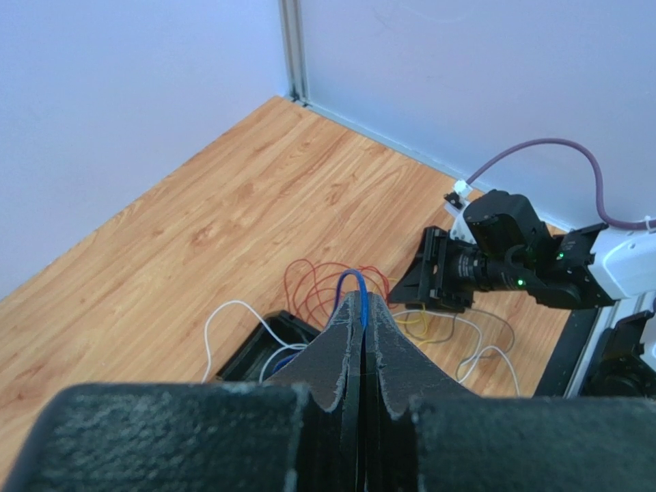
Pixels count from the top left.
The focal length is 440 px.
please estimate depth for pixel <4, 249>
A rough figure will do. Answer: Close to 26 in.
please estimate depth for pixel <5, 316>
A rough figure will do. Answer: Close to 26 in.
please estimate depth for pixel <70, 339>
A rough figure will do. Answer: Close to 25 in.
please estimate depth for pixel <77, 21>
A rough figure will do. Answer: Close to 23 in.
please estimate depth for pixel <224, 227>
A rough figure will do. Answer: Close to 30 in.
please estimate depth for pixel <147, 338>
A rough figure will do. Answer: Close to 25 in.
